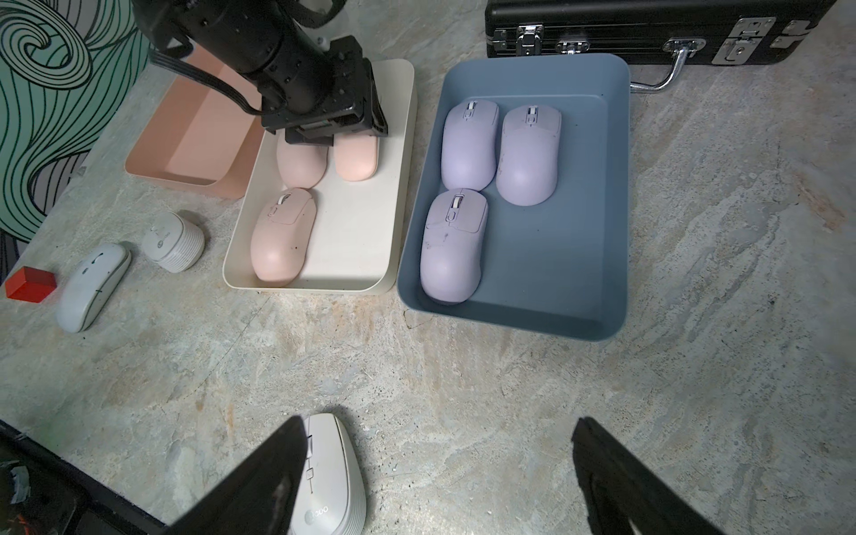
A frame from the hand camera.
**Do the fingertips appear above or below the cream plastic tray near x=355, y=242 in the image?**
Below

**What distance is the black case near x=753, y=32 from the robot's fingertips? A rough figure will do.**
0.43 metres

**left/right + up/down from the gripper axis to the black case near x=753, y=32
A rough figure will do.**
Right 0.29 metres and up 0.14 metres

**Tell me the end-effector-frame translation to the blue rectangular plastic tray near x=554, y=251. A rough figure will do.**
Right 0.11 metres, down 0.03 metres and forward 0.20 metres

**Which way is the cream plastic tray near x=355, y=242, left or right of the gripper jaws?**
Left

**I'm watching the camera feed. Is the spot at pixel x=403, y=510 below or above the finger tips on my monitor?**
Below

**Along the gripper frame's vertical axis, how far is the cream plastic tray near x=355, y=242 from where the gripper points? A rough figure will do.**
Down 0.04 metres

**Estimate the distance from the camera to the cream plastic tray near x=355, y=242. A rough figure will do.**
0.34 metres

